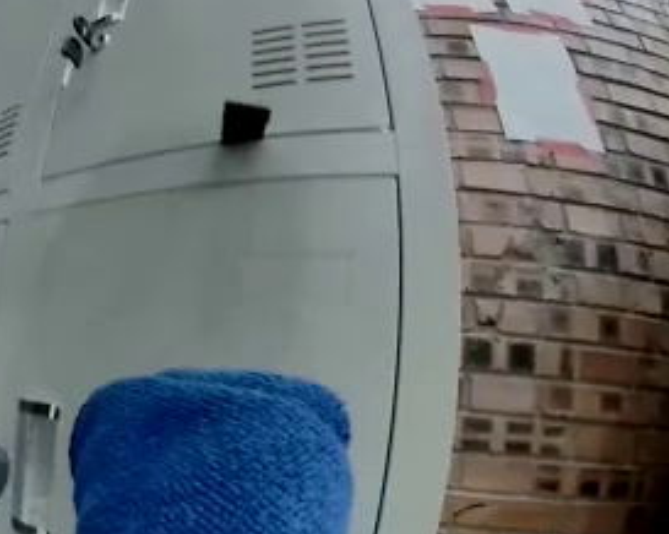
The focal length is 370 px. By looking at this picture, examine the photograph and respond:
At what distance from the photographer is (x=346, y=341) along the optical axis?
0.649 ft

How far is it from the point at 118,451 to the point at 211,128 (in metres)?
0.229

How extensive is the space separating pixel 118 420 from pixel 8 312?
0.772 feet

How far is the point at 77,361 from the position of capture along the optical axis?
0.193 metres

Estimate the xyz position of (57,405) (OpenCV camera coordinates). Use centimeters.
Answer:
(-17.6, 8.5, 18.2)

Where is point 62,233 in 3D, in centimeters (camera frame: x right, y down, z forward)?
(-18.8, -3.6, 22.4)

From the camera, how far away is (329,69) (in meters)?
0.257

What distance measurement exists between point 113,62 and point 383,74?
0.699 feet

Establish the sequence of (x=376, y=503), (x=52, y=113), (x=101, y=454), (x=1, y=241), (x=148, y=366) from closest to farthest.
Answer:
(x=101, y=454) < (x=376, y=503) < (x=148, y=366) < (x=1, y=241) < (x=52, y=113)

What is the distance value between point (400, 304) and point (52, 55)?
0.387 metres

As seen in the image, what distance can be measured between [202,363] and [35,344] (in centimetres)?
13.2

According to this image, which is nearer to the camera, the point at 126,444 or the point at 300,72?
the point at 126,444

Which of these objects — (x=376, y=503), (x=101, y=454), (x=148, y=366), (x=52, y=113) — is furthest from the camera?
(x=52, y=113)

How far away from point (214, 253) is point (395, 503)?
0.168m

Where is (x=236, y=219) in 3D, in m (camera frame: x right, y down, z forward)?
(-0.056, -0.030, 0.222)

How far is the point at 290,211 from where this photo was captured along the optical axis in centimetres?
22.2

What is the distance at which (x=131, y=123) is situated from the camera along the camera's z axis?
25.3 centimetres

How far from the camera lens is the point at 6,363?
19.1 centimetres

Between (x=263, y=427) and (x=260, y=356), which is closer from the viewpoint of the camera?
(x=263, y=427)

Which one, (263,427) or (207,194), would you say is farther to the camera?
(207,194)

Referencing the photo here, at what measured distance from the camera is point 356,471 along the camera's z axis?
0.578 feet

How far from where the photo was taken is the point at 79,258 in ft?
0.712

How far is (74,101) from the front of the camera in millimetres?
267
